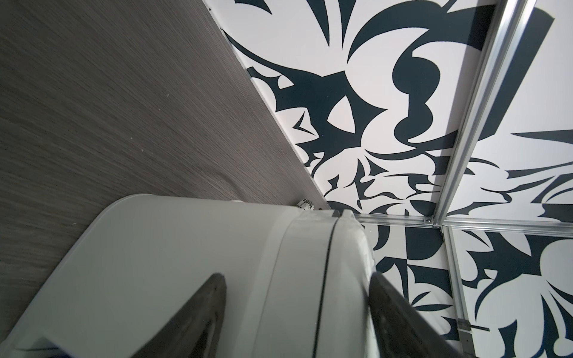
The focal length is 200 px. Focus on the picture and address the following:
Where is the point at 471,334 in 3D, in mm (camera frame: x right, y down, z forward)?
(573, 487, 640)

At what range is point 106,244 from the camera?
15.6 centimetres

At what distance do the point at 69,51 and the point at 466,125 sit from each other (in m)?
0.60

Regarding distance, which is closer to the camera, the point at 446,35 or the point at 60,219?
the point at 60,219

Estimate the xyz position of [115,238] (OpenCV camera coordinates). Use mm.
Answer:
(-138, 49, 157)

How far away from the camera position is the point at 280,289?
0.09m

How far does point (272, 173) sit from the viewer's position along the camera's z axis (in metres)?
0.46

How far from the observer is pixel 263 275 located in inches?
3.93

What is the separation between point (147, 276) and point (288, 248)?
0.09 meters

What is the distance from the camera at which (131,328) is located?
0.11 m

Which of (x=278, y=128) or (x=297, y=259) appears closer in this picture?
(x=297, y=259)

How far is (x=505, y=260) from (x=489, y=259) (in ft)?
0.14

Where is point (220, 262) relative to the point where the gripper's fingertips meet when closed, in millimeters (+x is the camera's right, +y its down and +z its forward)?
(-40, -3, 16)

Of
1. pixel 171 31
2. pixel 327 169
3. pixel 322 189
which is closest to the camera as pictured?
pixel 171 31

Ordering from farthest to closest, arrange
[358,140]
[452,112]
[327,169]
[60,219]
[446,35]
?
1. [327,169]
2. [358,140]
3. [452,112]
4. [446,35]
5. [60,219]

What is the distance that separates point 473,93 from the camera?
36.1 centimetres

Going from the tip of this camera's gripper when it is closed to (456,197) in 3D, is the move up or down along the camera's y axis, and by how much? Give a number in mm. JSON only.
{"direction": "down", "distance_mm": 30}

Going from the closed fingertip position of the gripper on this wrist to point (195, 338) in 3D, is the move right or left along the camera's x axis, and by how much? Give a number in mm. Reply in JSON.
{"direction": "left", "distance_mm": 29}

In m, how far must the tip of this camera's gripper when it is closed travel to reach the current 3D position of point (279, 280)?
0.006

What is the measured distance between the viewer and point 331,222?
111 millimetres

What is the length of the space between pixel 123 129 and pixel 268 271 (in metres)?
0.21

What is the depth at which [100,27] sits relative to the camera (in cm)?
19.1

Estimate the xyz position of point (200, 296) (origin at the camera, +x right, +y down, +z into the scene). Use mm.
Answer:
(-34, 43, 74)

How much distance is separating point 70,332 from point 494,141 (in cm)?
71.1

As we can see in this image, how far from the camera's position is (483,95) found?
35.4 cm

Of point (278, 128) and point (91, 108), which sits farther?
point (278, 128)
